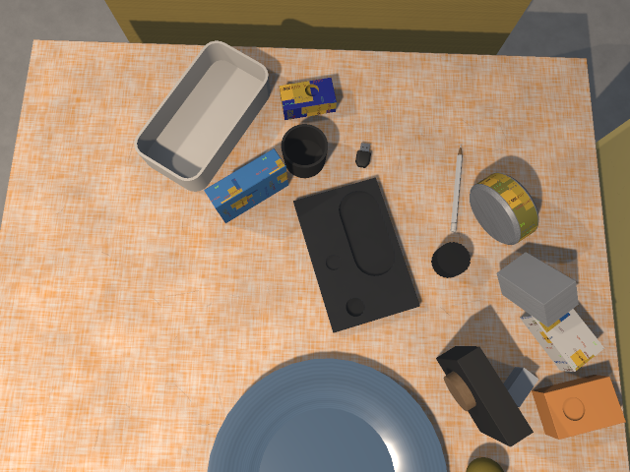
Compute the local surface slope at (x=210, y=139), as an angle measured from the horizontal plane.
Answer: 0°
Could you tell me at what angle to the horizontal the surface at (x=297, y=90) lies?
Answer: 0°
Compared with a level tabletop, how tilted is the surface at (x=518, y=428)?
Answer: 0°
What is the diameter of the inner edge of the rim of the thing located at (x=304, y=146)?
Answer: 5.1 cm
